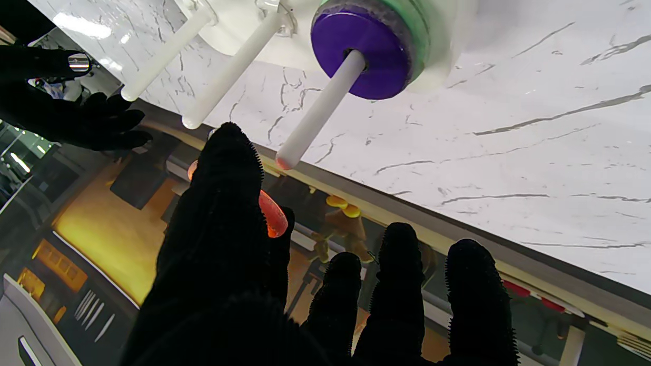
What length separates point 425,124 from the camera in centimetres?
24.7

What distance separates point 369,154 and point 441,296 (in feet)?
1.28

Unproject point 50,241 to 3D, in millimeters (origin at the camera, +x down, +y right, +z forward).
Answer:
(195, -909, 910)

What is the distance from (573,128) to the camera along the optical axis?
17.6cm

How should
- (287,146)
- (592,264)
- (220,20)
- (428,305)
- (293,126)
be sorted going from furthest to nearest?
(428,305)
(293,126)
(592,264)
(220,20)
(287,146)

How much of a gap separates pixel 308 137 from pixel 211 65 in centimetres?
31.7

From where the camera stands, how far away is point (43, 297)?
834mm

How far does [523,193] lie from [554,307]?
1.356 feet

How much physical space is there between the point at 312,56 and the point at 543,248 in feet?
1.02

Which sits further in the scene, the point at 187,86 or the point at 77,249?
the point at 77,249

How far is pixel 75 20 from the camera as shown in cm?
51.6

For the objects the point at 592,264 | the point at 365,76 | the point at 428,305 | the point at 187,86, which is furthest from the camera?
the point at 428,305

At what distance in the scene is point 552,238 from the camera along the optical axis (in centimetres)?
28.4

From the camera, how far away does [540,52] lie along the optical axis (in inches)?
5.95

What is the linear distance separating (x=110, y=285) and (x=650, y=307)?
4.014 ft

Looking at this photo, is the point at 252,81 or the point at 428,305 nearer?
the point at 252,81

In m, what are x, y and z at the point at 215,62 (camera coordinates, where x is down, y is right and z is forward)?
(-0.152, -0.139, 0.366)

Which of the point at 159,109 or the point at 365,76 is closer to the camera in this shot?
the point at 365,76

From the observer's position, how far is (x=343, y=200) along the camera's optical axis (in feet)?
2.33

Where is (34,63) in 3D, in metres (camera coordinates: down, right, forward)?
(-0.096, -0.234, 0.224)

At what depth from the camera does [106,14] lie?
41.8 centimetres

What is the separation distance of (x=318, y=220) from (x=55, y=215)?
944mm

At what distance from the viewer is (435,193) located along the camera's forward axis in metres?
0.34
